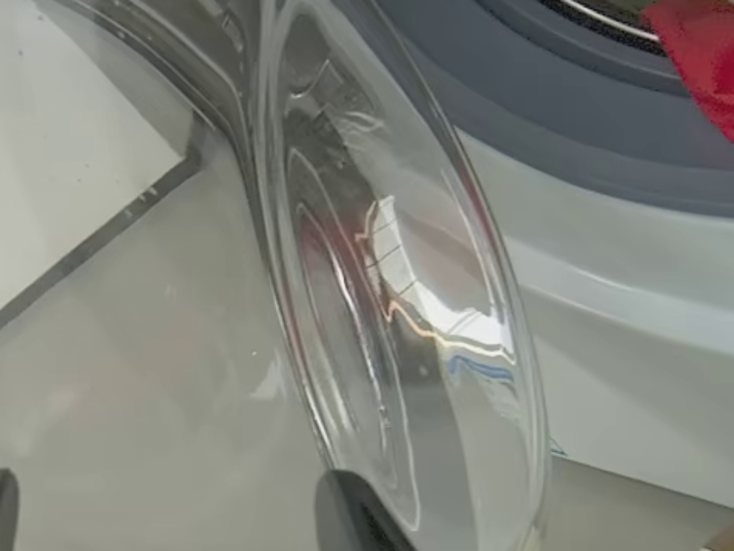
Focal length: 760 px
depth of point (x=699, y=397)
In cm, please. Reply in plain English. Point (x=699, y=397) is at a depth of 49.8 centimetres.
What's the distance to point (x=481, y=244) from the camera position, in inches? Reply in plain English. The distance between the lens and point (x=481, y=244) is 11.5 inches.
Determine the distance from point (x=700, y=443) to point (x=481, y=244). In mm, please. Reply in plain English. The vector from point (x=700, y=443) to point (x=481, y=244) has a length of 328 millimetres.
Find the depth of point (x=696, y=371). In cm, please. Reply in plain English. The depth of point (x=696, y=371) is 47.8 centimetres.
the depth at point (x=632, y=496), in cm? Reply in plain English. Relative to the camera, point (x=632, y=496) sits at a depth of 67.4 centimetres.
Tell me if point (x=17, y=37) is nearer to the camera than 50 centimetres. Yes.
